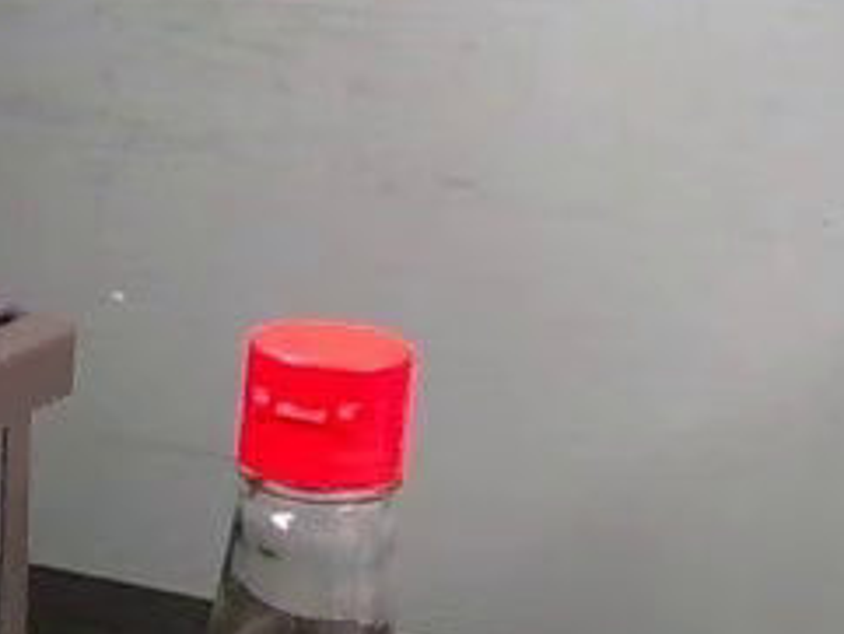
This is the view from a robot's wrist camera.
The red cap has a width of 27 mm.
